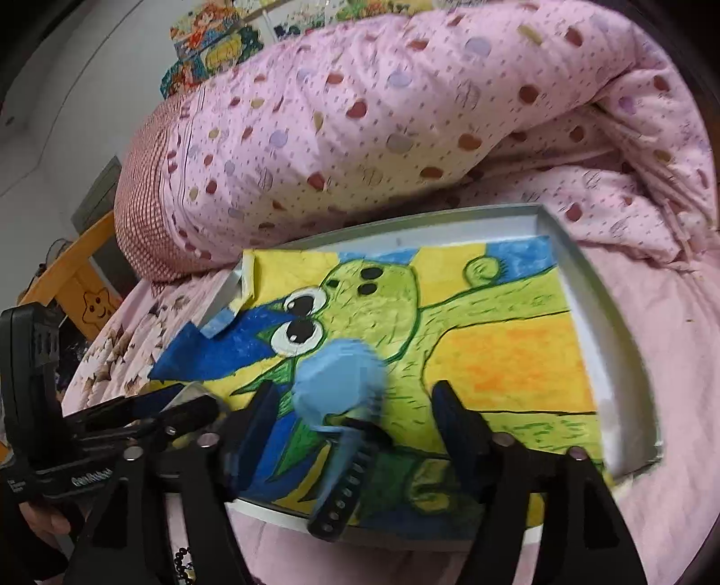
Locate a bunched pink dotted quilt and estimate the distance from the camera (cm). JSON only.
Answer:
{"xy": [405, 112], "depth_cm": 16.1}

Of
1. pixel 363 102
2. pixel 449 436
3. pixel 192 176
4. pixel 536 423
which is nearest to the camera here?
pixel 449 436

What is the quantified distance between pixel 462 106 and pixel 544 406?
208 millimetres

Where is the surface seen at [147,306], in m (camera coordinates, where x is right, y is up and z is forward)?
(-0.397, 0.014, 0.422)

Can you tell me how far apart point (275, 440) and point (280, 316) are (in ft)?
0.43

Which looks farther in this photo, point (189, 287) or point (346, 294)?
point (189, 287)

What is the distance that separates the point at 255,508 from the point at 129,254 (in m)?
0.49

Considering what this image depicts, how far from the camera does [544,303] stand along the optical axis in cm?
17.6

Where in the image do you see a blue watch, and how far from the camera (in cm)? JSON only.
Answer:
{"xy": [338, 383], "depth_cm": 14.9}

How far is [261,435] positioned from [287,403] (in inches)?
4.28

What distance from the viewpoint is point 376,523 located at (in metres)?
0.11

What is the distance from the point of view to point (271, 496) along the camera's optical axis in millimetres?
131

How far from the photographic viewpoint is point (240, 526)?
0.442 ft

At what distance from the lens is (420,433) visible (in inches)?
5.88

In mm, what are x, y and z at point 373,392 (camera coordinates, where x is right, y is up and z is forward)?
(10, -41, 142)

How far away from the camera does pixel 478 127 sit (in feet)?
0.52

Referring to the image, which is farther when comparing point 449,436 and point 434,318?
point 434,318

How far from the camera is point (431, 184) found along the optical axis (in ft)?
0.75

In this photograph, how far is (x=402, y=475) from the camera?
0.13 meters
